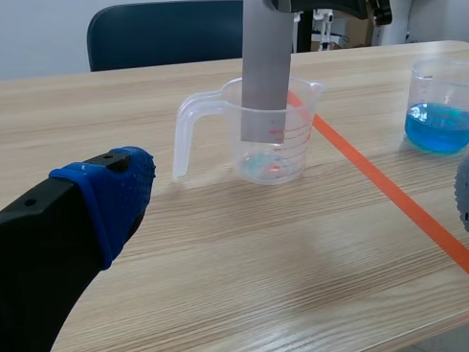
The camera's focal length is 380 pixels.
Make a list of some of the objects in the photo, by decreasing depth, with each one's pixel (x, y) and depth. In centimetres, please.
1. dark blue chair: [120, 36]; 74.9 cm
2. clear plastic measuring cup: [268, 147]; 34.1 cm

